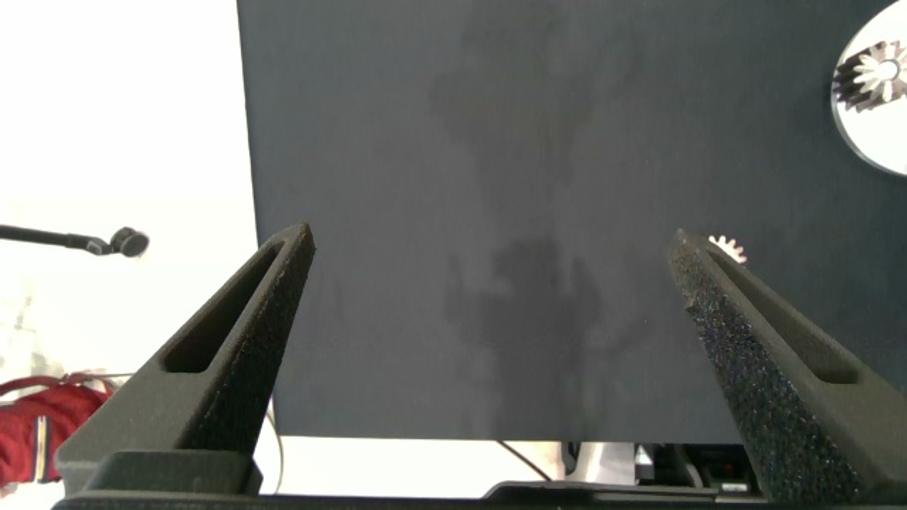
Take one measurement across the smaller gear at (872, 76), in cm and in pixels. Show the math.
True size ~ 4.0 cm
Endpoints: (862, 51), (883, 103)
Size in pixels = sqrt((883 - 862)**2 + (103 - 51)**2) = 56 px
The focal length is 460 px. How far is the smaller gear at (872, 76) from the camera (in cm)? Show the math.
Depth = focal length * true size / size in pixels = 460 * 4.0 / 56 = 32.9 cm
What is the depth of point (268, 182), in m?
0.444
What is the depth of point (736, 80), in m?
0.369
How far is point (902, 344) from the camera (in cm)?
36.1
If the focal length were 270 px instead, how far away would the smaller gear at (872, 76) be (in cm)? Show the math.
Depth = focal length * true size / size in pixels = 270 * 4.0 / 56 = 19.3 cm
